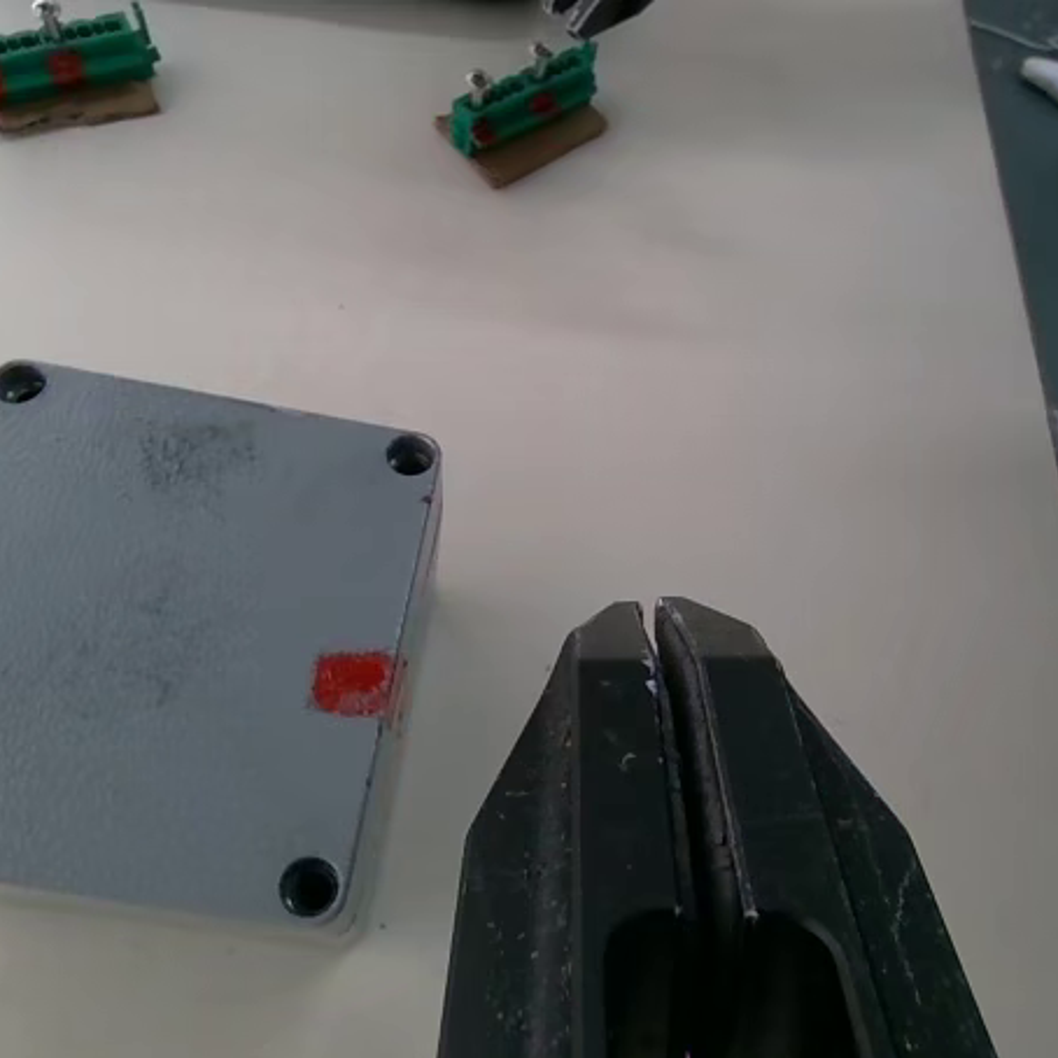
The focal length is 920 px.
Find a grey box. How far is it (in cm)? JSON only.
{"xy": [124, 681], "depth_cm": 12.4}
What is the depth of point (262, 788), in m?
0.121
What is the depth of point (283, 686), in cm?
12.7
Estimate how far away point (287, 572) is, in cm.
13.5
